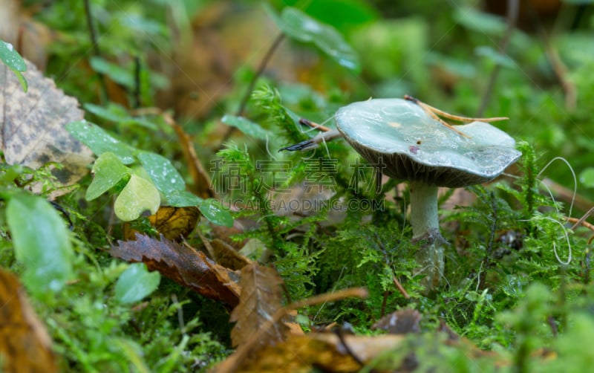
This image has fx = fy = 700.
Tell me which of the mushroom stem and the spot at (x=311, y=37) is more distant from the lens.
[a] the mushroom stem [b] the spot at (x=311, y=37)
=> b
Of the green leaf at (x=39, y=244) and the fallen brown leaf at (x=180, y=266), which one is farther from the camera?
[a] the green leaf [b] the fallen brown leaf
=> b
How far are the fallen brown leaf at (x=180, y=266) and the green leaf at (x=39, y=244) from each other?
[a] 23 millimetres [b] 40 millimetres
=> b
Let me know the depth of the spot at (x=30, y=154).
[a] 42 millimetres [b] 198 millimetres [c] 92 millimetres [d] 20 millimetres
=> b
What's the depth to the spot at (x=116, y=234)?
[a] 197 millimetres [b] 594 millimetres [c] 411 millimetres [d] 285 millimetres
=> a
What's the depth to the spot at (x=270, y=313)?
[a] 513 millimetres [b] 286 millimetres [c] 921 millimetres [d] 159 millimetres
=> d
